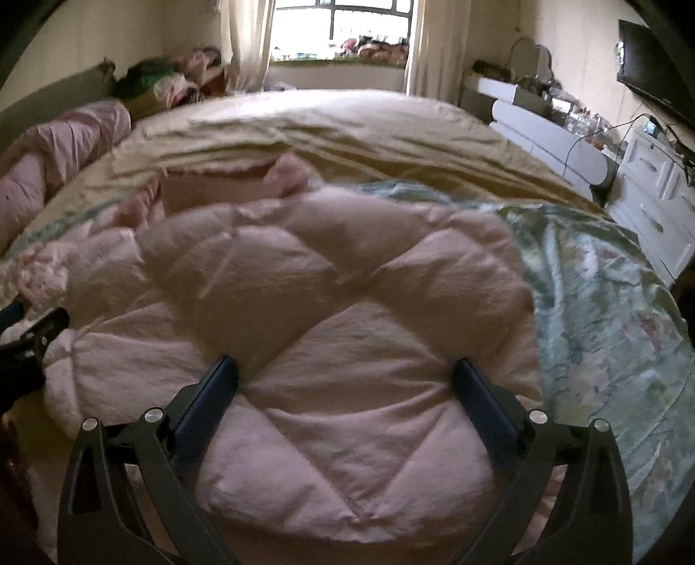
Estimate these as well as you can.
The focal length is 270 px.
A string stretched from point (391, 349) to the jacket seen at (339, 304) would measure 3.0 cm.
A straight line from point (259, 307) to point (374, 481) would be 8.3 cm long.
From the lens, point (437, 437) is about 8.2 cm away.
The distance of point (401, 431) from point (305, 384) is about 4.0 cm.
Of the jacket seen at (339, 304) and point (374, 481), the lower depth value goes to point (374, 481).
